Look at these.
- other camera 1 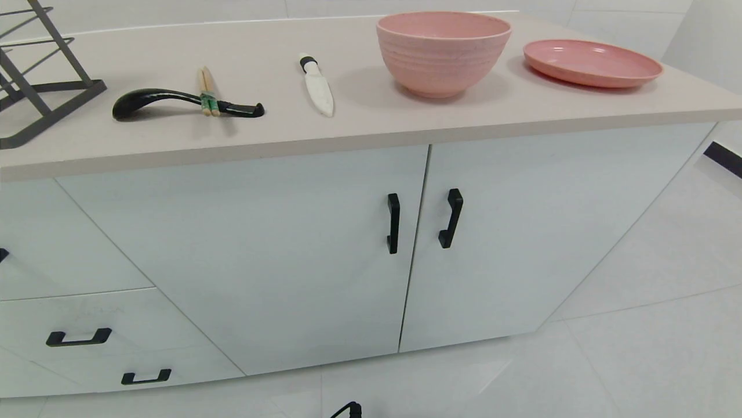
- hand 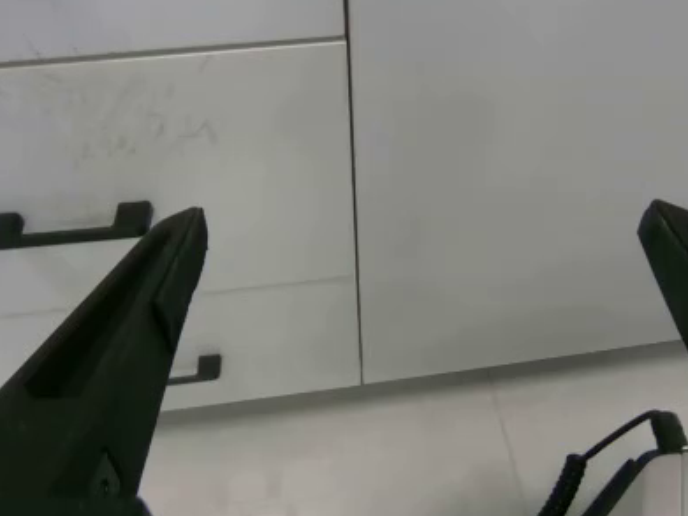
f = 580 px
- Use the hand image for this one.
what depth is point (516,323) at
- That's 574 mm.
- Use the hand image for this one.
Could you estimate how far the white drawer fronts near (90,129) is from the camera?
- 351 mm from the camera.
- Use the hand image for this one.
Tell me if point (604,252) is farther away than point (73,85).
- yes
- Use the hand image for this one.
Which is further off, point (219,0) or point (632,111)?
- It's point (632,111).
